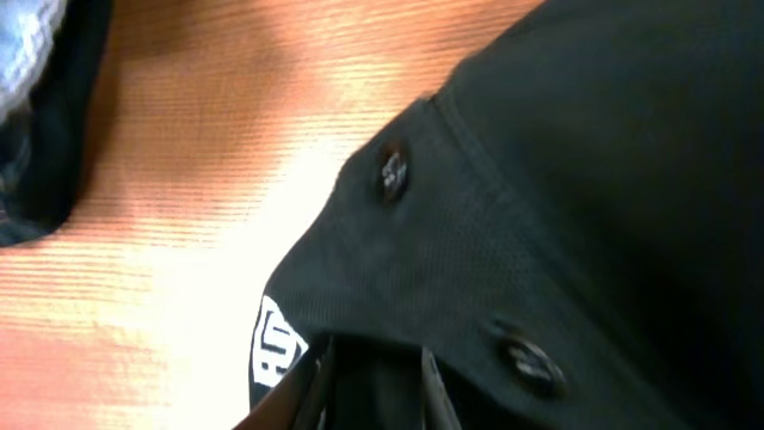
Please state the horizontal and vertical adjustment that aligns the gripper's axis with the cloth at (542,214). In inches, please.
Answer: To line the gripper up with the cloth at (542,214) in its own frame, it should move 1.8 in to the right and 1.0 in up.
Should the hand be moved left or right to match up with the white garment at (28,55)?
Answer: left
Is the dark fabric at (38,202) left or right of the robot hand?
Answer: Left for the dark fabric at (38,202).
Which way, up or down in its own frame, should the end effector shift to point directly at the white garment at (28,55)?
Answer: For pointing at the white garment at (28,55), the required vertical shift in gripper coordinates is up.
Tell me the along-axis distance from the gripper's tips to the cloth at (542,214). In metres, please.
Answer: 0.028 m.
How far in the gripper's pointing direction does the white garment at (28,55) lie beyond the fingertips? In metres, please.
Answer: 0.034 m along the approach axis.
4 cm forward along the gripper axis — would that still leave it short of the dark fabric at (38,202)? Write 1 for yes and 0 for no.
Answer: 1
